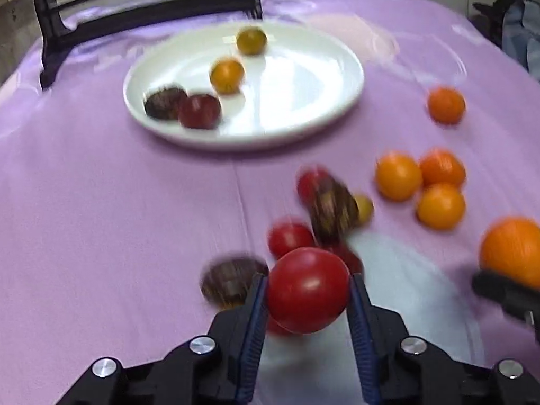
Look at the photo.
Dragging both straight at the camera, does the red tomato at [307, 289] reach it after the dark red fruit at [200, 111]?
no
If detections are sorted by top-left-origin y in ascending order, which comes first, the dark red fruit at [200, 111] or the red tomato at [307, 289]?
the dark red fruit
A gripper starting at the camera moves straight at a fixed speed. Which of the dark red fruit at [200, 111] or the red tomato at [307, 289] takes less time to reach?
the red tomato
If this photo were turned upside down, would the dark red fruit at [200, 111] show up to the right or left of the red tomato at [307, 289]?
right
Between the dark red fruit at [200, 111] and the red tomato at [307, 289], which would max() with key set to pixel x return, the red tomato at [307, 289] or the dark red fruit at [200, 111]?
the red tomato
